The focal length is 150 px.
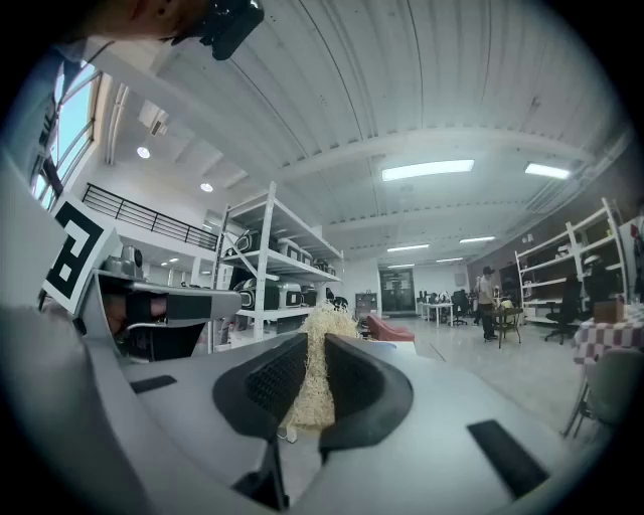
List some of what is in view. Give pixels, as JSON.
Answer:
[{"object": "sponge", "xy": [316, 387]}]

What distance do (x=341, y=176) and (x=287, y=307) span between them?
208.3cm

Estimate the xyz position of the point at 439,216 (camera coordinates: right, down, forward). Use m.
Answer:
(2.690, -0.982, 2.818)

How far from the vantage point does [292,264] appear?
1293mm

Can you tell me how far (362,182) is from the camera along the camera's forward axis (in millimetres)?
2335

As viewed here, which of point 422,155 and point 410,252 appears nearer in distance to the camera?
point 422,155

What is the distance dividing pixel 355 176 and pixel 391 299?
5.358 m

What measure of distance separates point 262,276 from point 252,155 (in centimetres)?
172.9

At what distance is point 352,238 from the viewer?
4629 mm

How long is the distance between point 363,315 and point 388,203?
4507 millimetres

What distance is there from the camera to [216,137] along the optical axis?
127.2 centimetres

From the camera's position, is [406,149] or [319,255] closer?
[406,149]

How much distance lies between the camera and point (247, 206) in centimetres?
125.3

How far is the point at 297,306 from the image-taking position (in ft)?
5.088

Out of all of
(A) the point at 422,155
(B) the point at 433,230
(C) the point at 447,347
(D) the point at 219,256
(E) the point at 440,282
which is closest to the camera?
(D) the point at 219,256

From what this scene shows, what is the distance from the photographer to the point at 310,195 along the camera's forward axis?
2.713 m

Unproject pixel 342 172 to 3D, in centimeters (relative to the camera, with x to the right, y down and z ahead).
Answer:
(36.1, -136.6, 214.7)

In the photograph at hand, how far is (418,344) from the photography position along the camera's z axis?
286.5 cm
